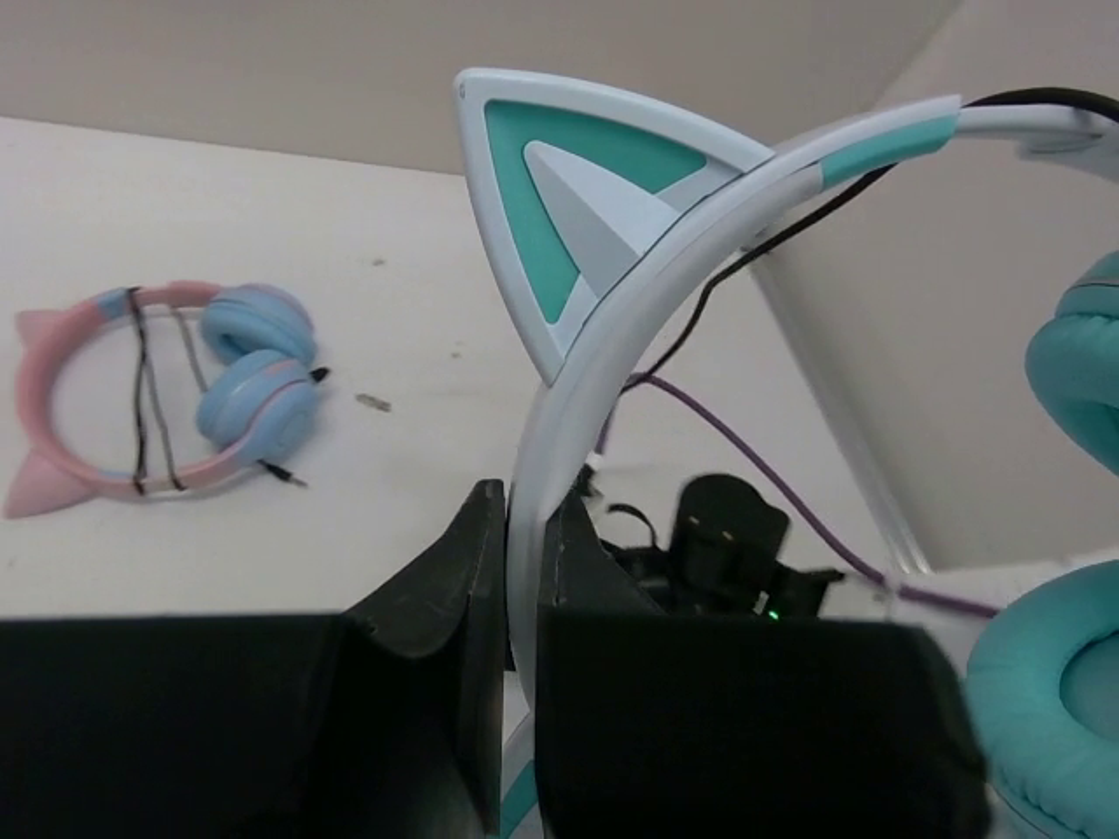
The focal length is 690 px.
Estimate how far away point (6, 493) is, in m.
0.458
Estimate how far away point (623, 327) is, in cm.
11.8
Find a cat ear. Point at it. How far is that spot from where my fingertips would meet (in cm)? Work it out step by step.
Where the fingertips would meet: pixel (531, 502), depth ≈ 14.9 cm
Cat ear: pixel (577, 194), depth ≈ 11.4 cm
Ahead = object depth − fingertip depth = 11.4 − 14.9 = -3.5 cm
Right of the fingertips ≈ 0.9 cm
Down from the fingertips ≈ -5.5 cm
Straight-line distance = √(ahead² + right² + down²) = √((-3.5)² + 0.9² + (-5.5)²) = 6.6 cm
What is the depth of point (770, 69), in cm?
79.8
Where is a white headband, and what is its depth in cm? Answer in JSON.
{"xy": [586, 411], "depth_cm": 12.2}
